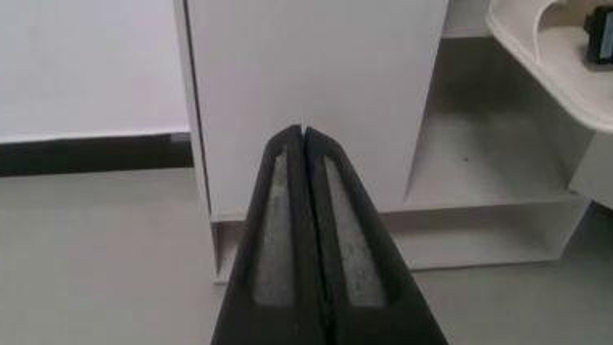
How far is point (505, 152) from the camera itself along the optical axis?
80.8 cm

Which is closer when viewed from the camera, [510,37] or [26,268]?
[510,37]

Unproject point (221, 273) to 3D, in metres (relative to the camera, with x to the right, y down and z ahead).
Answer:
(-0.129, 0.149, 0.771)

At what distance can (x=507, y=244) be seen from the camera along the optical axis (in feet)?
2.839

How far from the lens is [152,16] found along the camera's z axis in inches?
30.55

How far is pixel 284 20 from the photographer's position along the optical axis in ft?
1.711

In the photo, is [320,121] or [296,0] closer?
[296,0]

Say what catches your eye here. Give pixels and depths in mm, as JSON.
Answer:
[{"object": "white slippers", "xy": [576, 41], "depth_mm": 506}]

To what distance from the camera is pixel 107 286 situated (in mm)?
771

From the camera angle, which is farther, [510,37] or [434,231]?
[434,231]

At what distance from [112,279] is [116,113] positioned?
0.921 ft

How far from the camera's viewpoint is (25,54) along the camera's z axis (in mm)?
779

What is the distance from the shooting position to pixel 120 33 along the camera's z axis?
785 millimetres

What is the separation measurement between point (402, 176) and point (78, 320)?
1.634 feet

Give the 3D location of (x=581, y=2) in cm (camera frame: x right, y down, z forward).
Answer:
(25.2, -15.8, 50.8)

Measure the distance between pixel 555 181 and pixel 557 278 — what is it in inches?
6.91

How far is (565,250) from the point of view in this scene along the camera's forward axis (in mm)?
887

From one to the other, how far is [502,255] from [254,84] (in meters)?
0.516
